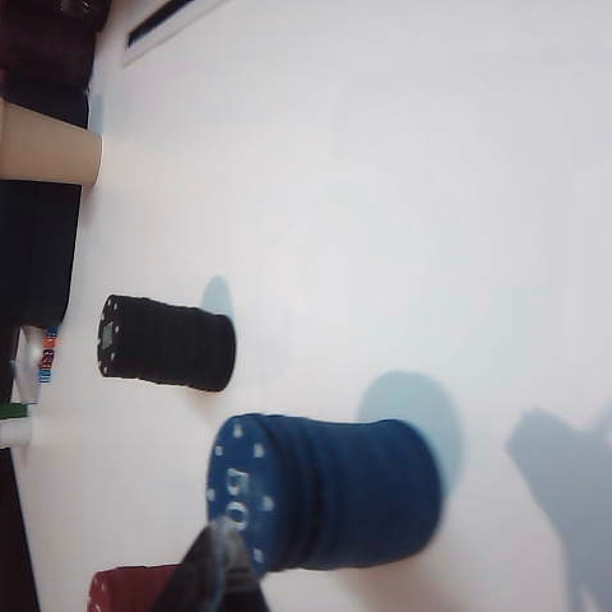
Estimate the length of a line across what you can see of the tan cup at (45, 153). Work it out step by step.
Real span ≈ 6.1 cm
Edge pixels: (43, 181), (49, 116)
Apparent span = √((49 - 43)² + (181 - 116)²) = 65 px
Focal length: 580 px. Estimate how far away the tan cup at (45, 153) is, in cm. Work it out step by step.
Distance from the camera = focal length · real span / apparent span = 580 · 6.1 / 65 = 54.4 cm
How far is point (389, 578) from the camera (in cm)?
17.4
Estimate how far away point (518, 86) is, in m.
0.149
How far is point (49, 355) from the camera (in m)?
0.696
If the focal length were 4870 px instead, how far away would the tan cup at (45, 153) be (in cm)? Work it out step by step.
Distance from the camera = focal length · real span / apparent span = 4870 · 6.1 / 65 = 457.0 cm
